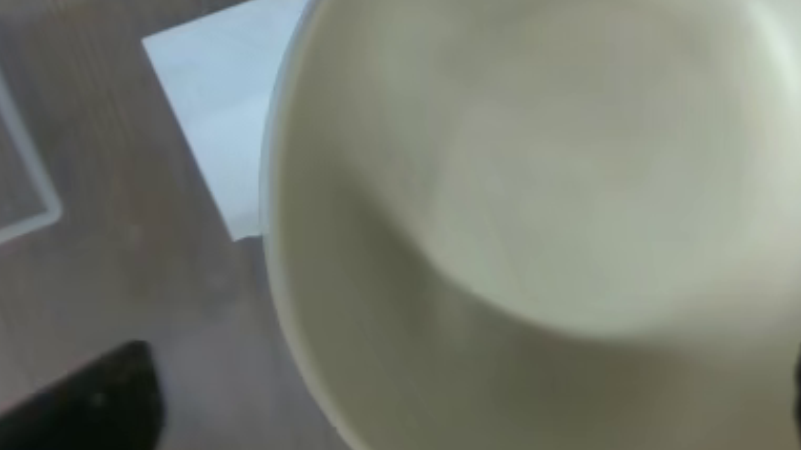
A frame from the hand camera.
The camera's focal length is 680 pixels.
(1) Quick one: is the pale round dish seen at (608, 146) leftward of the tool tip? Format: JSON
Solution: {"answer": false}
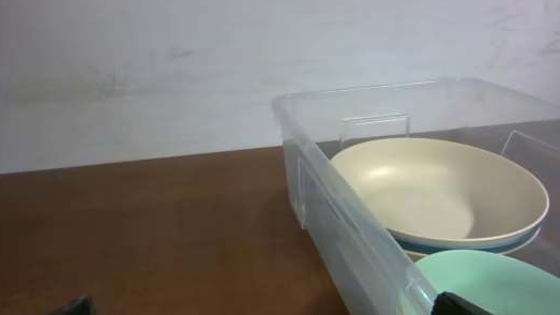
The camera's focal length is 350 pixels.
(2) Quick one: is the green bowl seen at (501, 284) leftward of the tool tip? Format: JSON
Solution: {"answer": false}
